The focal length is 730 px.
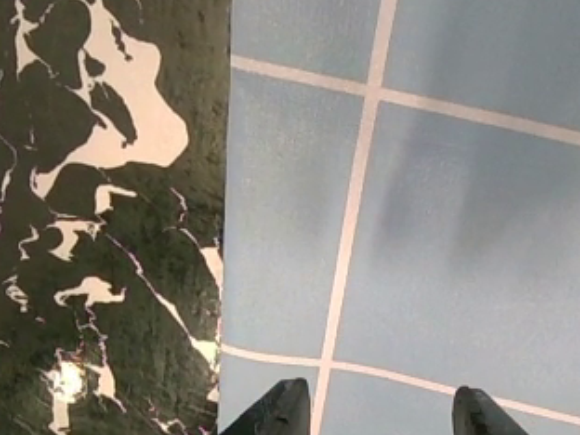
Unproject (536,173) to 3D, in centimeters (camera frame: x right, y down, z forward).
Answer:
(5.2, -0.9, 15.1)

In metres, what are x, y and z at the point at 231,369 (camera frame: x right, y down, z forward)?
(-0.017, 0.044, 0.210)

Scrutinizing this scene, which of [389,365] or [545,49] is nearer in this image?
[545,49]

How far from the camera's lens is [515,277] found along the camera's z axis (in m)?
0.17

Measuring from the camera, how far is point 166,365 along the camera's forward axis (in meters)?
0.22

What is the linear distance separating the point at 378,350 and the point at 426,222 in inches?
1.75

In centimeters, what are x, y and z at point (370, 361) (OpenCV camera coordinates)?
(2.2, 3.9, 19.5)

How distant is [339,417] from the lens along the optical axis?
212 mm

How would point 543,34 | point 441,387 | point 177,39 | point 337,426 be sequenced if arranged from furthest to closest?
point 337,426
point 441,387
point 177,39
point 543,34

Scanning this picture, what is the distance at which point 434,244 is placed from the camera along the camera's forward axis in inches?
6.62

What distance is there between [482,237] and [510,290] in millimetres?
17

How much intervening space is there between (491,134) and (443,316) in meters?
0.05

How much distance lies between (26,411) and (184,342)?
0.257 ft

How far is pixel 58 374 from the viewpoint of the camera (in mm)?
237

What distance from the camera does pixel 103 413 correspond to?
0.24 meters

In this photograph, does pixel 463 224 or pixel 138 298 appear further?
pixel 138 298

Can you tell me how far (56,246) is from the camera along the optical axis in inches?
8.02

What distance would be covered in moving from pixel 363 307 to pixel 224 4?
0.08m

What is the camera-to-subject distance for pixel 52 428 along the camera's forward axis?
0.26 meters

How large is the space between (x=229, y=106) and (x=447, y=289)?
0.07 m

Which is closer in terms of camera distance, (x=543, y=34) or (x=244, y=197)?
(x=543, y=34)

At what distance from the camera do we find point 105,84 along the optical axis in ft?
0.56

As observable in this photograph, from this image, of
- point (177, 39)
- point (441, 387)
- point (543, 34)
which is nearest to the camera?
point (543, 34)
